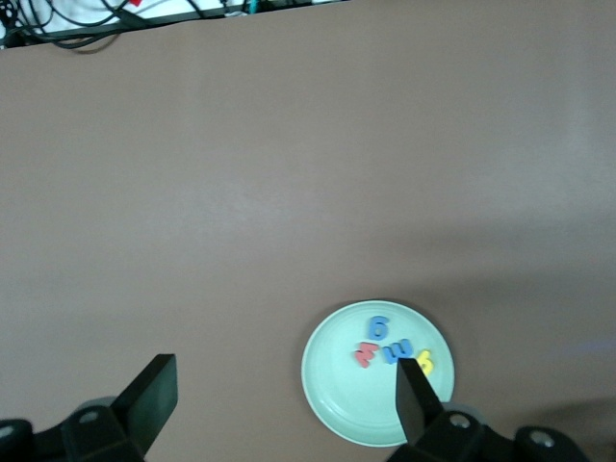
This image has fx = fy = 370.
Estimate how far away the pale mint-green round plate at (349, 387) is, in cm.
50.7
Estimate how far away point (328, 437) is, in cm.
53.2
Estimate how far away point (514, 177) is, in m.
0.496
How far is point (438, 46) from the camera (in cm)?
50.1
